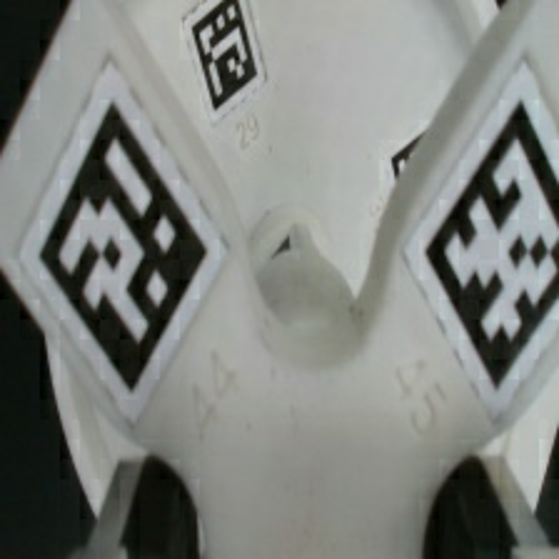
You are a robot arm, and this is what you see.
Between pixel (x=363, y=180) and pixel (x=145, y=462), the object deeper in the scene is pixel (x=363, y=180).
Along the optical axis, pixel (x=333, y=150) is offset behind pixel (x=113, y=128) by 11.9 centimeters.
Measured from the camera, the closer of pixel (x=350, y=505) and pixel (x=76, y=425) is pixel (x=350, y=505).
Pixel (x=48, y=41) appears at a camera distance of 16.0 centimeters.
